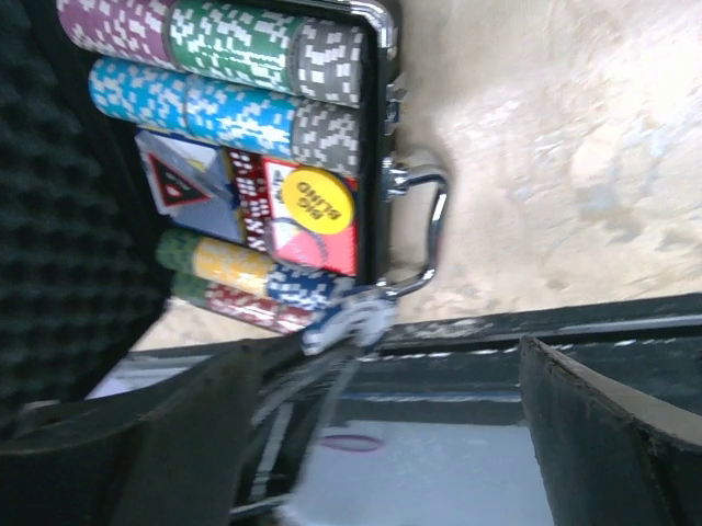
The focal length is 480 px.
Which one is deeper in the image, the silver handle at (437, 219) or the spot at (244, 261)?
spot at (244, 261)
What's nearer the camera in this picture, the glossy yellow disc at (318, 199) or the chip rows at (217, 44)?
chip rows
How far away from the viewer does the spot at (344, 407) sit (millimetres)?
571
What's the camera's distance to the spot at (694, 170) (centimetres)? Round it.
24
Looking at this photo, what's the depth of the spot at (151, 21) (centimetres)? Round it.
26
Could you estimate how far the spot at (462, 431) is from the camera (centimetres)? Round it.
50
